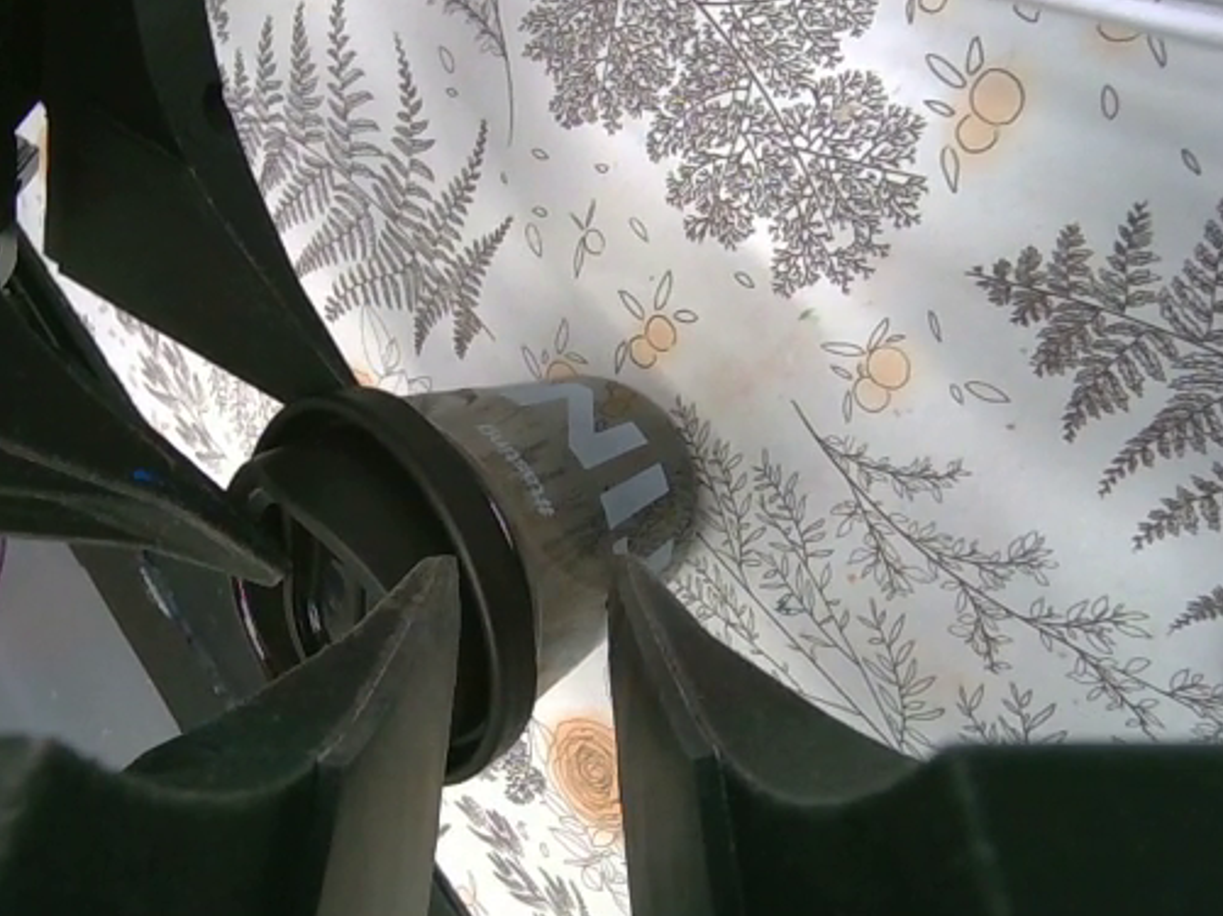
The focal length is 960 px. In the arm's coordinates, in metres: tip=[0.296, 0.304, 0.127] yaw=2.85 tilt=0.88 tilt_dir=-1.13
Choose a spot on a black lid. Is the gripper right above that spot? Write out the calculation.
Black lid: at (362, 489)
Spot straight below the gripper: (825, 438)
Offset right in the picture ≈ -0.046 m
Offset up in the picture ≈ 0.004 m
Picture right, in the arm's axes = (cos(yaw), sin(yaw)) = (cos(2.85), sin(2.85)) = (-0.958, 0.287)
Picture up, in the arm's axes = (-sin(yaw), cos(yaw)) = (-0.287, -0.958)
Move = offset right · picture right + offset up · picture up = -0.046 · (-0.958, 0.287) + 0.004 · (-0.287, -0.958) = (0.043, -0.017) m
Target = tip + move = (0.296, 0.304) + (0.043, -0.017) = (0.339, 0.287) m
Distance to move = √(0.043² + (-0.017)²) = 0.046 m
Lined up (within 0.02 m)? 0.046 ≥ 0.02, so no
